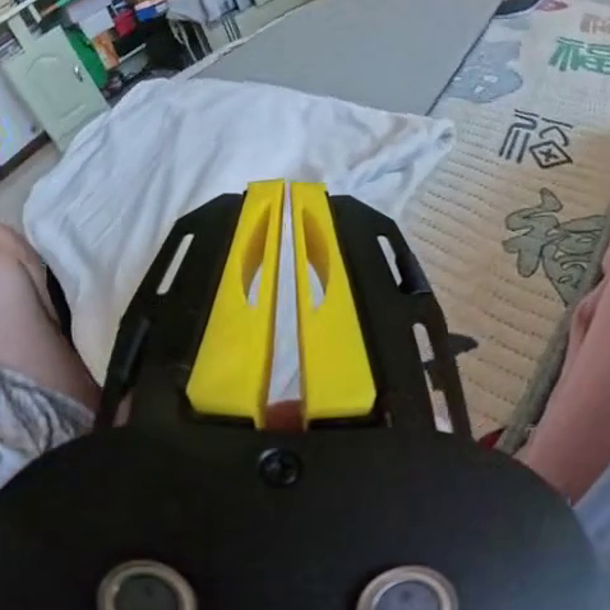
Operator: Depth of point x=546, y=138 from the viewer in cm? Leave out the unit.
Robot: 26.6
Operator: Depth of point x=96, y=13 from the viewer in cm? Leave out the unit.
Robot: 152.4
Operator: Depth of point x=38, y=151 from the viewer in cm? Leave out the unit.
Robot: 204.3
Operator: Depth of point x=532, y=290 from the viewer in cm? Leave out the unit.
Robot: 21.7
